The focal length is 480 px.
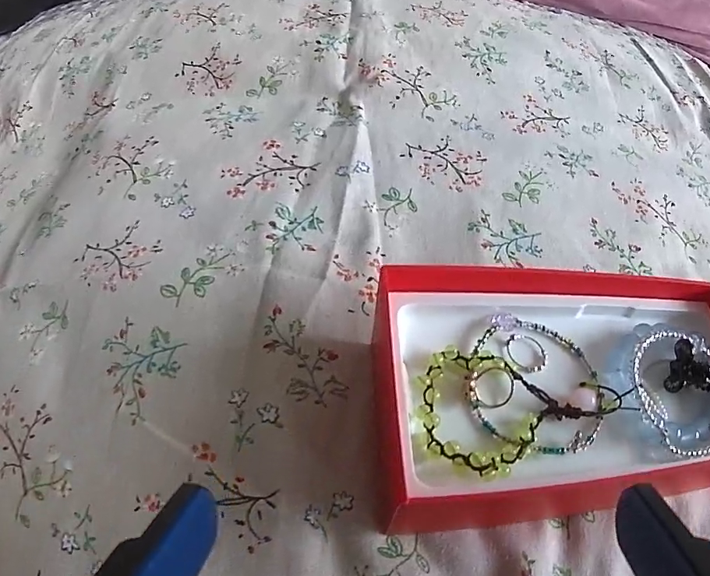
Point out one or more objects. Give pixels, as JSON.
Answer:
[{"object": "pale blue bead bracelet", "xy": [691, 437]}, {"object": "yellow-green bead bracelet", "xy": [464, 421]}, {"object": "red box", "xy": [510, 514]}]

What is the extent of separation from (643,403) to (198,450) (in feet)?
0.606

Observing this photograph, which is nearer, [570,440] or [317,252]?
[570,440]

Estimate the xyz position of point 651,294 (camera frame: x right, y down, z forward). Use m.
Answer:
(0.142, -0.001, 0.199)

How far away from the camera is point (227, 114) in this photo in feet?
1.098

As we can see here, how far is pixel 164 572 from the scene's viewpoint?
78 millimetres

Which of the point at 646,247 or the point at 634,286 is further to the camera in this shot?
the point at 646,247

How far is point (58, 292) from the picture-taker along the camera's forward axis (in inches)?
9.37

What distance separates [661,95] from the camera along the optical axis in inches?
14.82

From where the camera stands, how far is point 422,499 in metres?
0.131

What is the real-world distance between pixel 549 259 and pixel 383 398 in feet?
0.500

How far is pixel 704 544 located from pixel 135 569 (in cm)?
11.0

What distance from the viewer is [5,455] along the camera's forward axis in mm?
177

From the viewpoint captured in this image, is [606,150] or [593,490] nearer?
[593,490]

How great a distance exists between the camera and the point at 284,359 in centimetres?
21.3

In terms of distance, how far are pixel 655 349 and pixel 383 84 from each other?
0.883 ft

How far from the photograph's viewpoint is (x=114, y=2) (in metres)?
0.483

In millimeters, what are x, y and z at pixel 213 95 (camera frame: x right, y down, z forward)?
(-117, -158, 356)
